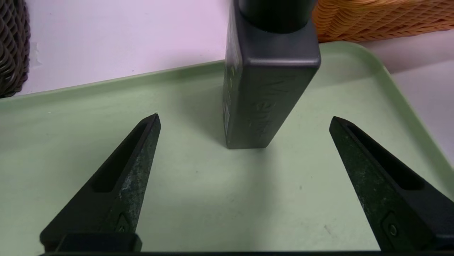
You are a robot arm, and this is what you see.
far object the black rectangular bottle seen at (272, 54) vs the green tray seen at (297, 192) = the green tray
